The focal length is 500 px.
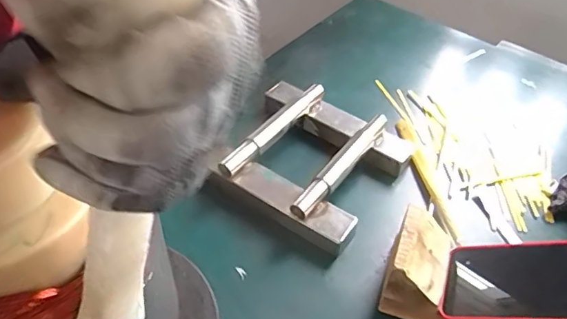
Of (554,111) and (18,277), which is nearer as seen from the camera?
(18,277)

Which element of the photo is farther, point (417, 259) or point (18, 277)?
point (417, 259)

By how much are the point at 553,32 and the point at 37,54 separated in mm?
1459

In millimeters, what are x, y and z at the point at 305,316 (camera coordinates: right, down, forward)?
(21, 144, 459)

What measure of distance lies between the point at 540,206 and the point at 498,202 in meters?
0.048

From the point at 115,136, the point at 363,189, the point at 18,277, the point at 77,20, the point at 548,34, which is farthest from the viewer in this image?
the point at 548,34

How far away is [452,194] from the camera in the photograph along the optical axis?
571 mm

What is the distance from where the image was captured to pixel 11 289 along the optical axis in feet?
0.889

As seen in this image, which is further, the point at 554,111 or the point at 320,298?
the point at 554,111

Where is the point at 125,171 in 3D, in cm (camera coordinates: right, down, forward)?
(-4.9, 0.4, 16.0)

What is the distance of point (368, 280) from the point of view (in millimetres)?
483

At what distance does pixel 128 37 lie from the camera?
0.131 metres

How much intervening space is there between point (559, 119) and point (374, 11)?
1.110 feet

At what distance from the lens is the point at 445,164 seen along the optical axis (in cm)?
59.5

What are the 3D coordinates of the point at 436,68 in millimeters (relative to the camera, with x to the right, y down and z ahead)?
(240, -142, 774)

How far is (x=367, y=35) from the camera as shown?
0.803 m

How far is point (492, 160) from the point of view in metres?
0.606

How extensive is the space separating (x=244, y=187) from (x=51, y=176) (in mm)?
356

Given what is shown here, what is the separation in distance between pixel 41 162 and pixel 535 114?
2.273ft

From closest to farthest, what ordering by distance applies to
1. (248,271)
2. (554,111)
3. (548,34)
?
1. (248,271)
2. (554,111)
3. (548,34)

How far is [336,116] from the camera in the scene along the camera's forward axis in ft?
2.010

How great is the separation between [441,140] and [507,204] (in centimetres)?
11.3

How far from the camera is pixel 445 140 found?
2.042 ft
